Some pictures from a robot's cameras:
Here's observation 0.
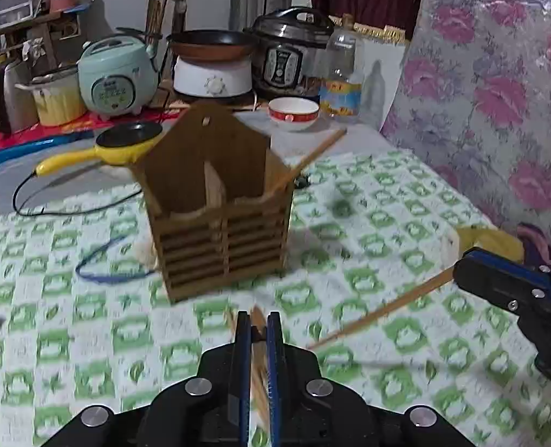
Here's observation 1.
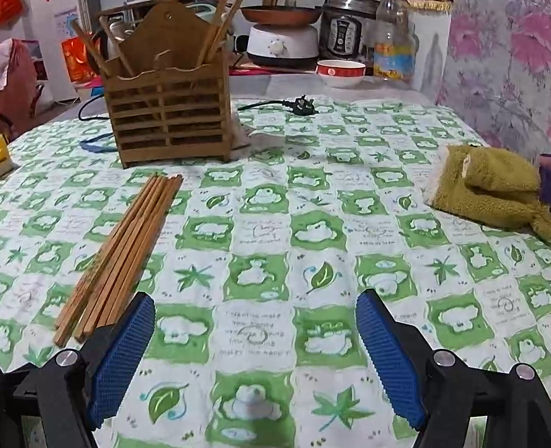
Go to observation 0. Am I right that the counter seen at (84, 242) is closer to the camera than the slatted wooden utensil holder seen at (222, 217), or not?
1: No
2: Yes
1
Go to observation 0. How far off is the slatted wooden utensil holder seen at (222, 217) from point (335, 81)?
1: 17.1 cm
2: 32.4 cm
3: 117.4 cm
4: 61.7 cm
4
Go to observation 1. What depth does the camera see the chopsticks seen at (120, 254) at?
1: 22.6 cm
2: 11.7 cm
1
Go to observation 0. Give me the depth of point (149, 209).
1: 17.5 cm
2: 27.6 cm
2
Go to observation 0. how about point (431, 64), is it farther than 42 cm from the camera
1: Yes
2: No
1
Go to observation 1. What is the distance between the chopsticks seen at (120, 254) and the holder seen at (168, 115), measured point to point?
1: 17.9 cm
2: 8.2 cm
1
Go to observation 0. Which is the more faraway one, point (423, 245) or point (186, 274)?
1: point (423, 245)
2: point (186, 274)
1
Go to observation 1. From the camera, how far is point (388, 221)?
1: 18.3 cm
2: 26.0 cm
2
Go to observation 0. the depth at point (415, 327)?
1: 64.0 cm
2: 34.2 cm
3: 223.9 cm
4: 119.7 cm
2
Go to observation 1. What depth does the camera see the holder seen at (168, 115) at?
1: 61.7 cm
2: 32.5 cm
2
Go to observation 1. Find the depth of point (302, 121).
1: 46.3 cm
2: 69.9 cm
1
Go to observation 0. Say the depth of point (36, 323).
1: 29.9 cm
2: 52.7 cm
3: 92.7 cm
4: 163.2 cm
1
